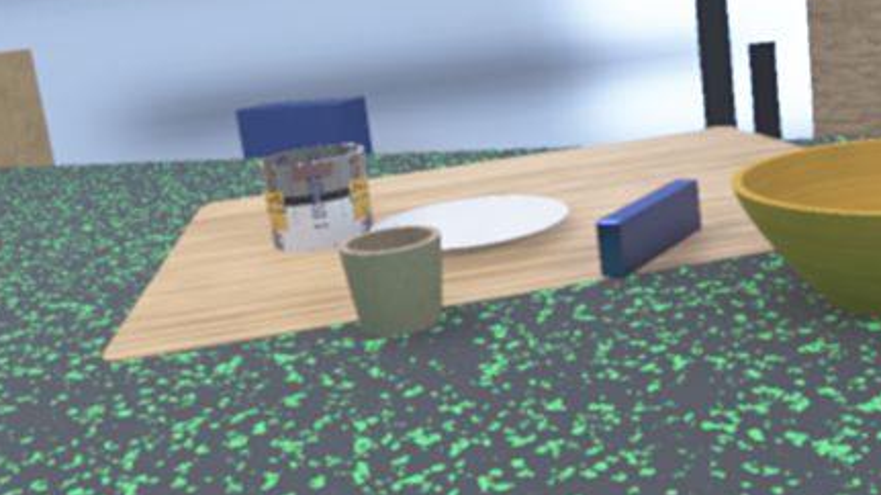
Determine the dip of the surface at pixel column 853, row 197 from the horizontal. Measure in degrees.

56

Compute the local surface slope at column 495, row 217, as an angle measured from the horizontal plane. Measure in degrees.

2

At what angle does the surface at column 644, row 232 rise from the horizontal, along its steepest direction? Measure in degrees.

90

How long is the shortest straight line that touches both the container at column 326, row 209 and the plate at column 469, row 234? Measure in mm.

12

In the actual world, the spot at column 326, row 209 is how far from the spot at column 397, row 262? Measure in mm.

224

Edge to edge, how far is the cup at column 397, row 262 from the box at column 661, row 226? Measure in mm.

94

